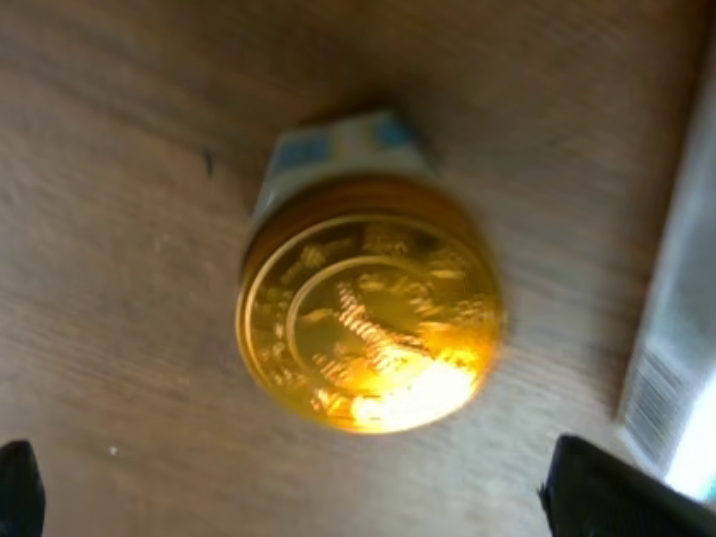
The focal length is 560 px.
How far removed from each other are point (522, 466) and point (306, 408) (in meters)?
0.103

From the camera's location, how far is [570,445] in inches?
3.64

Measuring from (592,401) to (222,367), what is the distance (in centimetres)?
9.9

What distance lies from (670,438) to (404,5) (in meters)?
0.112

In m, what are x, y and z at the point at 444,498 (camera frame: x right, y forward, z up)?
(0.025, 0.168, -0.069)

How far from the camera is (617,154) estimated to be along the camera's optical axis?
0.124 m

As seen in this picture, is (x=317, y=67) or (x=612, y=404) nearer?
(x=317, y=67)

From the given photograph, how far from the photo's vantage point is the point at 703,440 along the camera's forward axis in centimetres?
13.0

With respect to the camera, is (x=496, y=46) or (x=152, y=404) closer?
(x=496, y=46)

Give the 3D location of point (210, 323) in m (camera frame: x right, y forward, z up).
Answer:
(-0.037, 0.136, -0.014)

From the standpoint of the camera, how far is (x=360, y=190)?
7.4 centimetres

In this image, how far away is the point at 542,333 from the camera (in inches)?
5.65

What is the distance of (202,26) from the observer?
10.6cm

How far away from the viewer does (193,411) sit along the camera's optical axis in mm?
148

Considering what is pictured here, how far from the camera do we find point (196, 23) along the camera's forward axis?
4.15 inches

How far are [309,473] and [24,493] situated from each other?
89 mm

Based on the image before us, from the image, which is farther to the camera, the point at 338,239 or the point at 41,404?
the point at 41,404

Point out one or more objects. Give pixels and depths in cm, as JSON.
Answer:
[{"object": "gold-lidded jar", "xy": [370, 321], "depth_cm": 7.7}]
